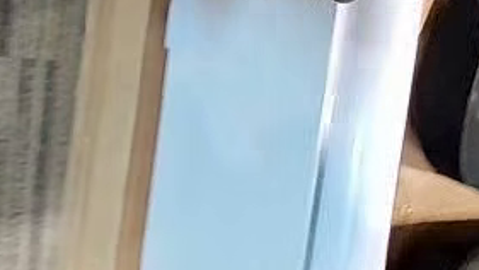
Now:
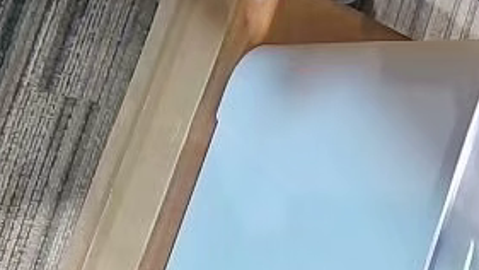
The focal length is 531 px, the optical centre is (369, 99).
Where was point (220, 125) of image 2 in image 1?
[171, 51]
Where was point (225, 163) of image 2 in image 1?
[181, 81]
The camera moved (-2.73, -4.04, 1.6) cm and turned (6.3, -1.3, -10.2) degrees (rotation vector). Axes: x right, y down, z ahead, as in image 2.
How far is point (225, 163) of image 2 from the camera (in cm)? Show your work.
In image 1: (181, 81)
Lens distortion: small
With the camera's turn undone = (181, 81) rotated by (-6.3, 1.3, 10.2) degrees = (196, 107)
Disparity in y = 107 - 163 = -56 px
Pixels from centre = 107 - 99 = 8 px
Depth = (focal length * move down - pixels from centre * move ahead) / disparity = (531 * (-4.04) - 8 * 1.6) / (-56) = (-2145.24 - 12.8) / (-56) = -2158.04 / (-56) = 38.5 cm
